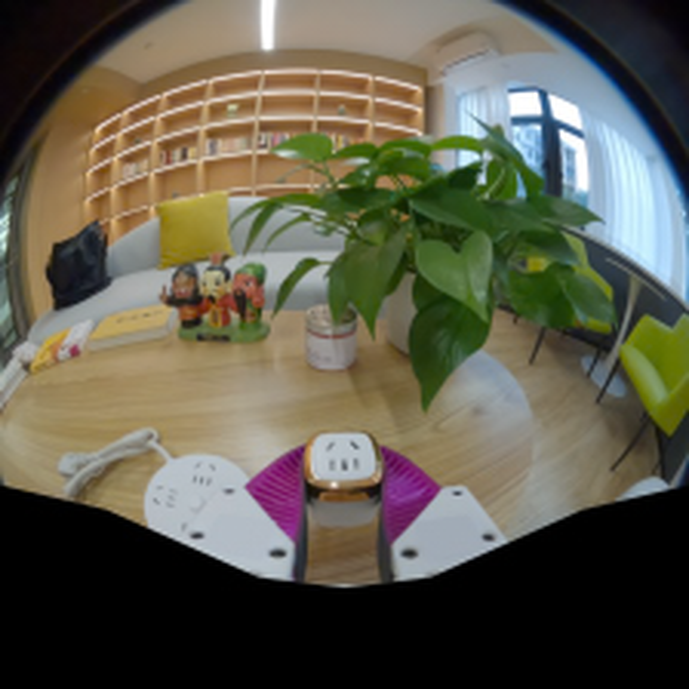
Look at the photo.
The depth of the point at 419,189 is 202 mm.
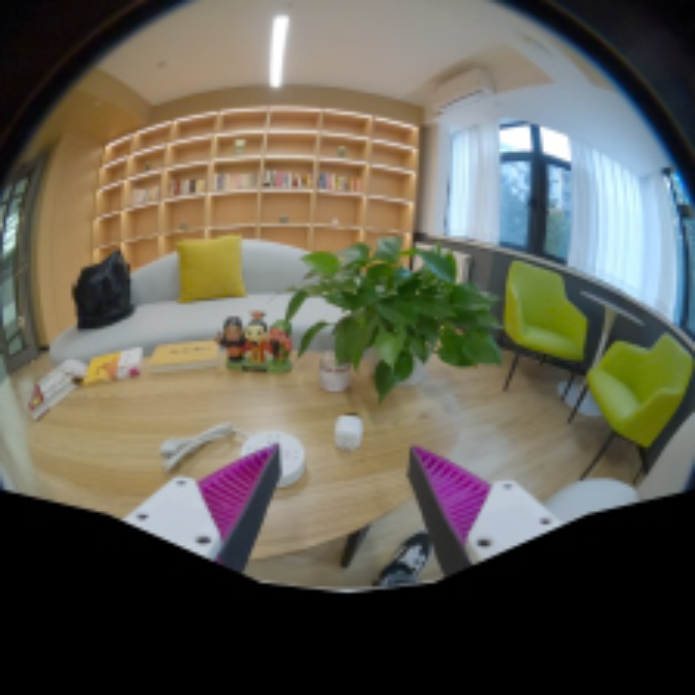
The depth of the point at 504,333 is 2108 mm.
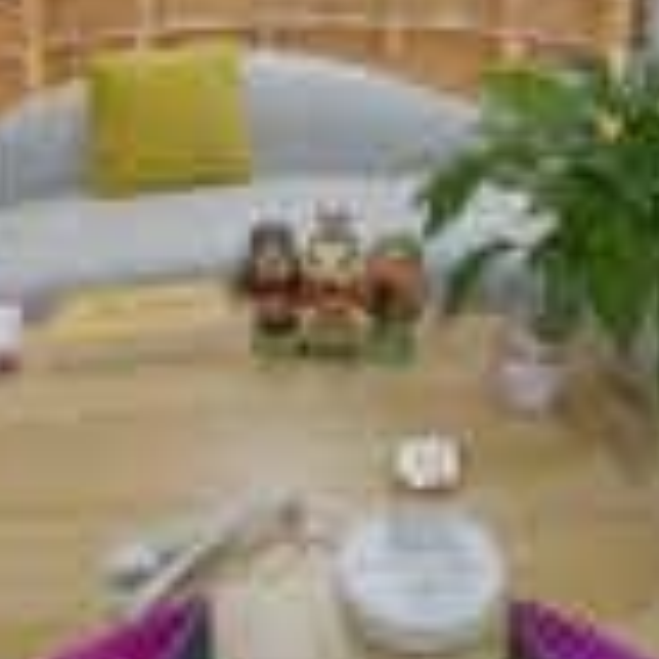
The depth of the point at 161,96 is 1370 mm.
